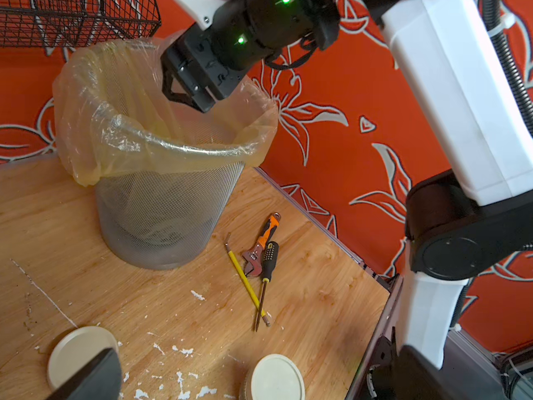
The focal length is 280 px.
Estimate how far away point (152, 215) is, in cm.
43.6
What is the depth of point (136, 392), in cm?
38.3
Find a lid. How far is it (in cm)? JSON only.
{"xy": [85, 341], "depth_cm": 38.7}
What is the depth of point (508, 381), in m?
0.631
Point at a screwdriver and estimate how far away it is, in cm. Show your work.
Pixel: (270, 251)
Edges: (255, 331), (272, 241)
Span in pixels = sqrt((272 - 255)**2 + (331 - 241)**2) = 92 px
Physical span ~ 18.3 cm
Depth = focal length * physical span / span in pixels = 280 * 18.3 / 92 = 55.7 cm
